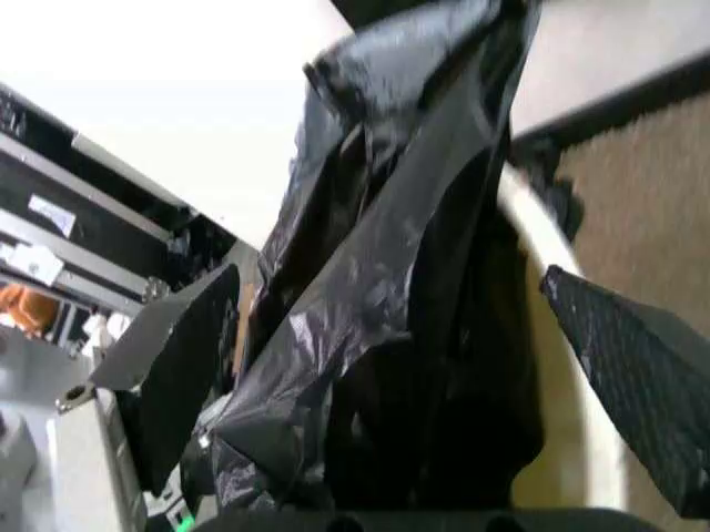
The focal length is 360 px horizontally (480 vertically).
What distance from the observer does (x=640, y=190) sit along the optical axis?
0.479 m

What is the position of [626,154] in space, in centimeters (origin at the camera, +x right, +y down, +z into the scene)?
(39.1, -12.2, 50.2)

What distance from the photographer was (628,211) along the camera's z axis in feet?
1.580

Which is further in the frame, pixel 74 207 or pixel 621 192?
pixel 74 207

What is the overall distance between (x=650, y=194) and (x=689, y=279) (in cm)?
9.8

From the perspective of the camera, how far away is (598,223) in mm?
503

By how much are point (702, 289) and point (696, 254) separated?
0.034m

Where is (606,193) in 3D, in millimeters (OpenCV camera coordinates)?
(366, -82, 508)

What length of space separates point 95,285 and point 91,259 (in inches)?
2.51

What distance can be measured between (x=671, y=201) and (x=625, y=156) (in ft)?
0.255

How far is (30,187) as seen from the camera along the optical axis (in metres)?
1.033

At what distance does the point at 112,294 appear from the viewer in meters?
1.191

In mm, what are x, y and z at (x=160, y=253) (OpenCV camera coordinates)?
(-689, -45, 1295)

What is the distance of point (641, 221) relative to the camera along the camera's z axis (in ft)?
1.533

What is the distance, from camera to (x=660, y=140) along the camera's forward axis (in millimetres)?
477

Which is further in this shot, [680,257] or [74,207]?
[74,207]

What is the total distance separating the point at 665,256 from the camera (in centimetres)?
44.0

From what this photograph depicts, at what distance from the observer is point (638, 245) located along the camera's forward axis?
1.517 ft

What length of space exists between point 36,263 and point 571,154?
136.4 cm

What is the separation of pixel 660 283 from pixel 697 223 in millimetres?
67
